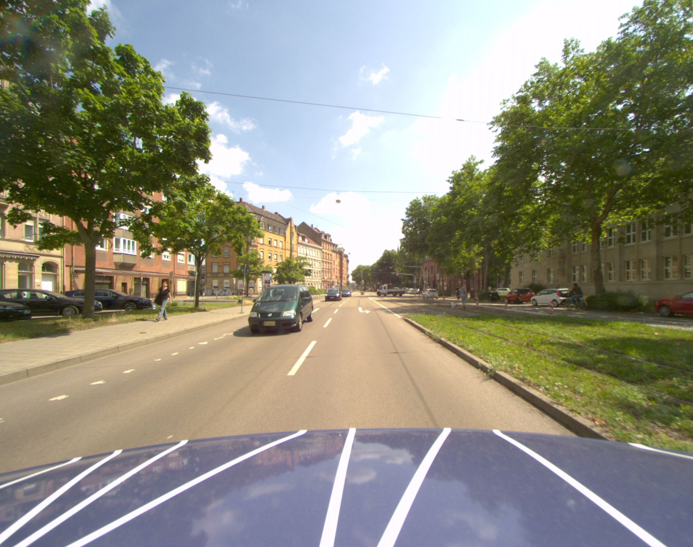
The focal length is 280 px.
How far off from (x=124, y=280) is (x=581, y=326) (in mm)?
40147

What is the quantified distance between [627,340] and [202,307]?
22802 millimetres

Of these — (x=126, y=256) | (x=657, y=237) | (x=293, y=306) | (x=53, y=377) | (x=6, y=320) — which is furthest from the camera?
(x=126, y=256)

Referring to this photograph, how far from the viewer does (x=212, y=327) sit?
39.8ft

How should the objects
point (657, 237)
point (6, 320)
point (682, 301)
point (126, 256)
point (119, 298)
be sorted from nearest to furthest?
point (6, 320) → point (682, 301) → point (119, 298) → point (657, 237) → point (126, 256)

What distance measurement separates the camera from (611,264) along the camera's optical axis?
99.7ft

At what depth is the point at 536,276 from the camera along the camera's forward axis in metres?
40.2

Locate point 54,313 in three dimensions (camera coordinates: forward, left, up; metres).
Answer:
(13.16, 13.42, -1.88)

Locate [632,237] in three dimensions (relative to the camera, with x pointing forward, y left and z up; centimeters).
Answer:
(2617, -2717, 342)

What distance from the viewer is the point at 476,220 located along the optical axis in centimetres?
2830

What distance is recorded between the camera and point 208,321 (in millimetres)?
13577

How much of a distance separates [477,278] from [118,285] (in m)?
69.4

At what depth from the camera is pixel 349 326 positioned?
38.0 feet

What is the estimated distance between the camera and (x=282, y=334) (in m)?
10.1

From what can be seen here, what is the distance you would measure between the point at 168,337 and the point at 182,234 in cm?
818

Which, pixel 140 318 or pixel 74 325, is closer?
pixel 74 325

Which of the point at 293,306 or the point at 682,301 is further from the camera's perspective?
the point at 682,301

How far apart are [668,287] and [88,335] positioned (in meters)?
37.5

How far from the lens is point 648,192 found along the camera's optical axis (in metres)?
13.8

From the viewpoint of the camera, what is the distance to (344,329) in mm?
10891

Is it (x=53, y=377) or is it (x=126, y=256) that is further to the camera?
(x=126, y=256)

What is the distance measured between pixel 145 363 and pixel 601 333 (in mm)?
13114

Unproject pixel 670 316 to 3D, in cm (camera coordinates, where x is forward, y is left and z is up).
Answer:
(1344, -1615, -216)
